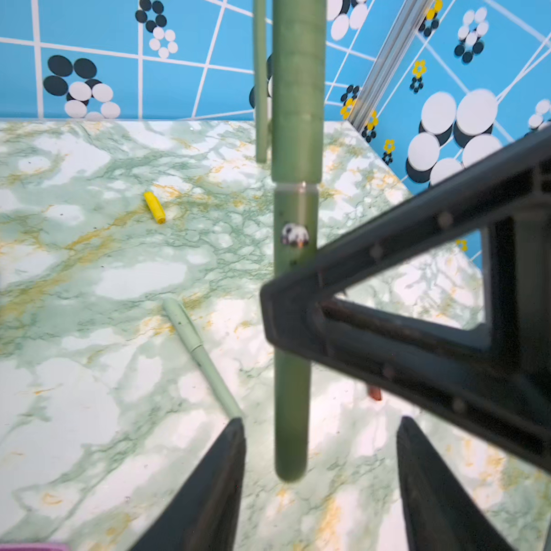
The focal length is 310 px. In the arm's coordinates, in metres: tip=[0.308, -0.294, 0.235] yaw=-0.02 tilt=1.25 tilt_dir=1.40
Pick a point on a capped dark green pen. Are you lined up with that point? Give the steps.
Capped dark green pen: at (291, 419)
Going straight down, the gripper lands at: (317, 433)
Offset right in the image ≈ -0.011 m
Offset up in the image ≈ 0.001 m
Image right, in the arm's axes = (cos(yaw), sin(yaw)) = (cos(-0.02), sin(-0.02)) = (1.000, -0.020)
Image up, in the arm's axes = (-sin(yaw), cos(yaw)) = (0.020, 1.000)
Move = offset right * image right + offset up * image up = -0.011 * (1.000, -0.020) + 0.001 * (0.020, 1.000) = (-0.011, 0.001) m
Target = tip + move = (0.308, -0.294) + (-0.011, 0.001) = (0.297, -0.293) m
Distance to move = sqrt((-0.011)^2 + 0.001^2) = 0.011 m
Lined up (within 0.02 m)? 0.011 < 0.02, so yes
